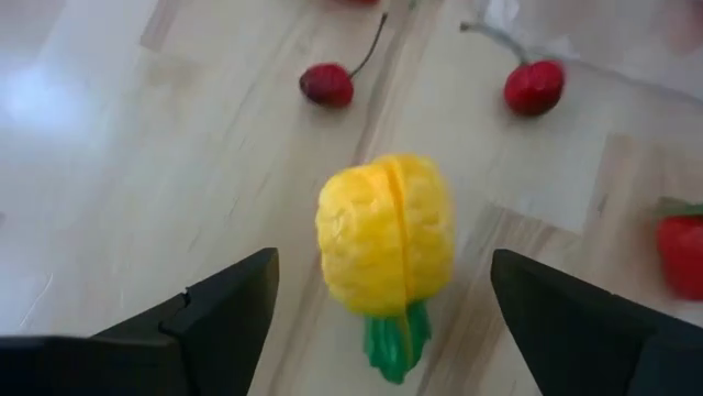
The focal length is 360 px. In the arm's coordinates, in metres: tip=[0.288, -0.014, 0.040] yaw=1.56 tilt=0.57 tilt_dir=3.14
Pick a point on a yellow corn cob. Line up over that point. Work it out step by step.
Yellow corn cob: pixel (386, 233)
Where the gripper would land: (386, 267)
Error right in the picture ≈ -0.001 m
Error up in the picture ≈ 0.010 m
Picture right, in the arm's axes = (cos(yaw), sin(yaw)) = (cos(1.56), sin(1.56)) = (0.011, 1.000)
Picture up, in the arm's axes = (-sin(yaw), cos(yaw)) = (-1.000, 0.011)
Move = error right × picture right + error up × picture up = -0.001 × (0.011, 1.000) + 0.010 × (-1.000, 0.011) = (-0.010, -0.001) m
Goal = tip + move = (0.288, -0.014) + (-0.010, -0.001) = (0.278, -0.015) m
Distance to move = √((-0.010)² + (-0.001)²) = 0.010 m
Already lined up (within 0.02 m)? 0.010 < 0.02, so yes
